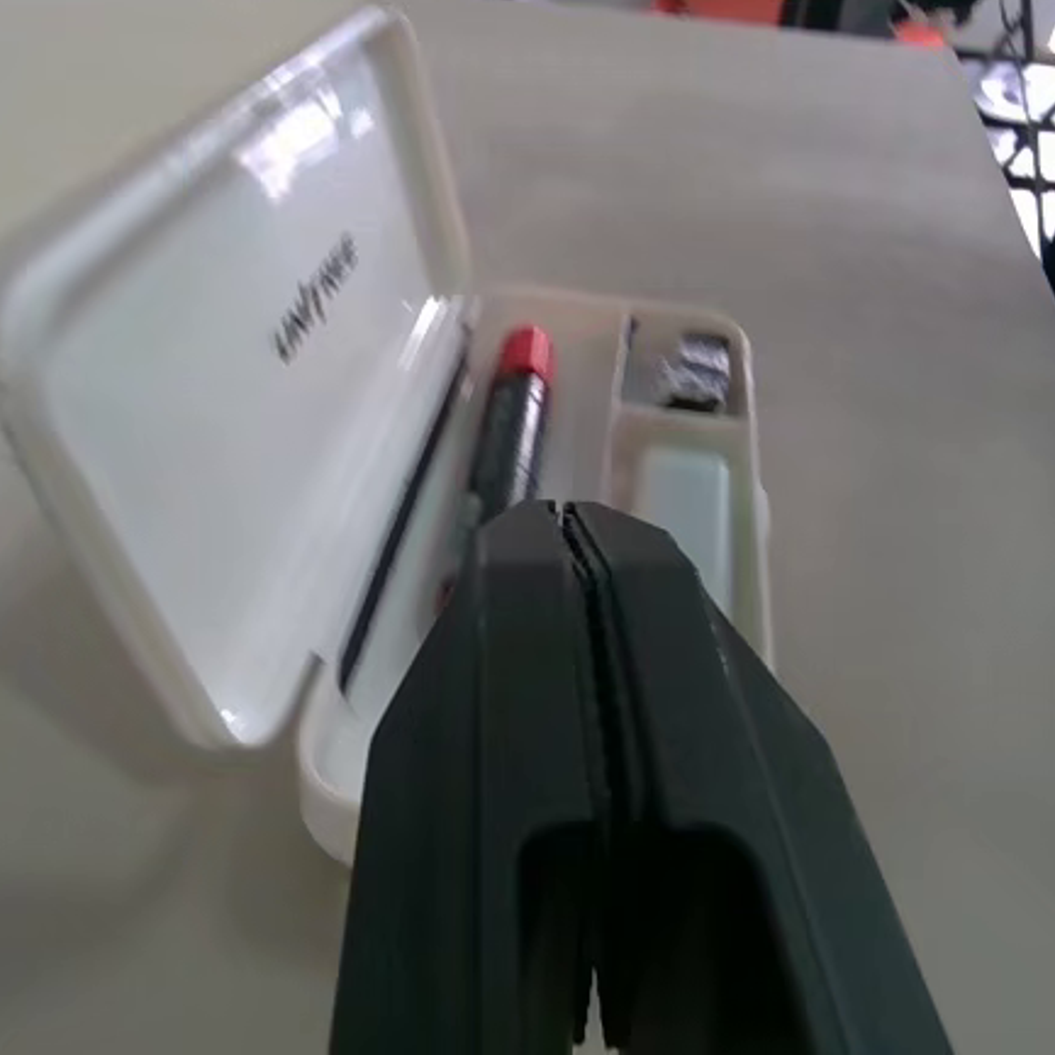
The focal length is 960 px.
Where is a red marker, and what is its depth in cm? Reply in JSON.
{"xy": [508, 430], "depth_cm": 24.8}
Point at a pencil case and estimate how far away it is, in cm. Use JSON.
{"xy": [239, 352], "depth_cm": 17.7}
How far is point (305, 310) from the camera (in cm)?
20.4
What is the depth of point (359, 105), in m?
0.236
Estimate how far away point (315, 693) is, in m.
0.172
